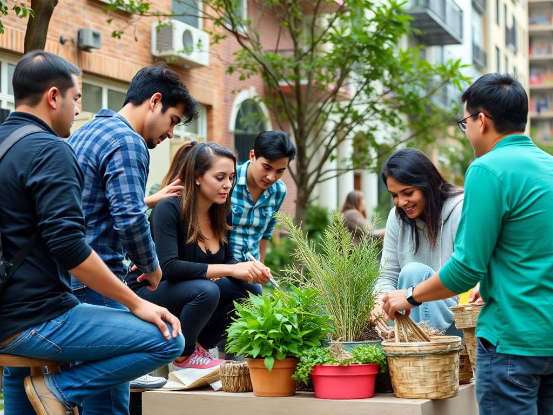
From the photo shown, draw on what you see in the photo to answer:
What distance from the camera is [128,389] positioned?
4.06 meters

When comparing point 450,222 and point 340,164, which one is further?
point 340,164

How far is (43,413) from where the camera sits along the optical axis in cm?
329

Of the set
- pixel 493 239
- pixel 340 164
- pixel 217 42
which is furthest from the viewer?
pixel 340 164

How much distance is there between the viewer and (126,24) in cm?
1291

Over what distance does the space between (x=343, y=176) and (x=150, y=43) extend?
8594 millimetres

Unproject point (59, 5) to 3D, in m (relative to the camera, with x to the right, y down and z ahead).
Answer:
(-2.96, -2.75, 11.27)

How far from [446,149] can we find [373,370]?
21.4m

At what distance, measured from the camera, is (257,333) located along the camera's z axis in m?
3.65

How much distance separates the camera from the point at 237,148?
53.7 ft

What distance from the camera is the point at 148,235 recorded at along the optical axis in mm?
3735

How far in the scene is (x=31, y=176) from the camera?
314 centimetres

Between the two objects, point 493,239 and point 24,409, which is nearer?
point 493,239

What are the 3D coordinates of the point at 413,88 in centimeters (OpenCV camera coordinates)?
(209, -181, 1244)

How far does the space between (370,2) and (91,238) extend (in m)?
6.87

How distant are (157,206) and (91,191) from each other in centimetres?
115

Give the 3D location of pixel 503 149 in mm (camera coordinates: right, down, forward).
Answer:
(875, -224, 3124)

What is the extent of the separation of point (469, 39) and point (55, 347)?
32123 mm

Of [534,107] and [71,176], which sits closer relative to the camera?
[71,176]

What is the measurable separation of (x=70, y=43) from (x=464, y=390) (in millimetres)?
9157

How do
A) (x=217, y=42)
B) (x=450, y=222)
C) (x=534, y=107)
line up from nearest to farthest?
(x=450, y=222) < (x=217, y=42) < (x=534, y=107)

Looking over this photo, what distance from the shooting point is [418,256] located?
4.91 m

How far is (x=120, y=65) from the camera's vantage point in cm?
1261
